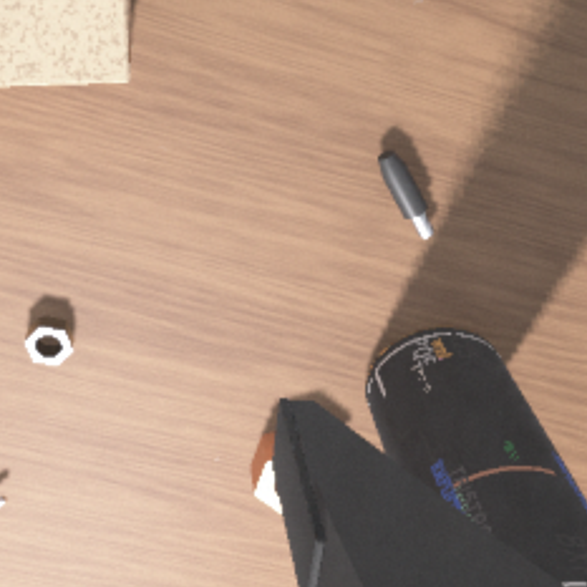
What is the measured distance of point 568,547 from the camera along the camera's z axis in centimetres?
25.0

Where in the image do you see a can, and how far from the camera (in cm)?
(500, 467), 27.6 cm

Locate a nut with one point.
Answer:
(44,348)

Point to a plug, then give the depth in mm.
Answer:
(404, 192), 303 mm

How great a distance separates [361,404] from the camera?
1.184 ft

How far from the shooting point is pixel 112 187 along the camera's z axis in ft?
0.964

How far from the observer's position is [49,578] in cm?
39.1

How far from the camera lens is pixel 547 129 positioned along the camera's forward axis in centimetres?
30.9
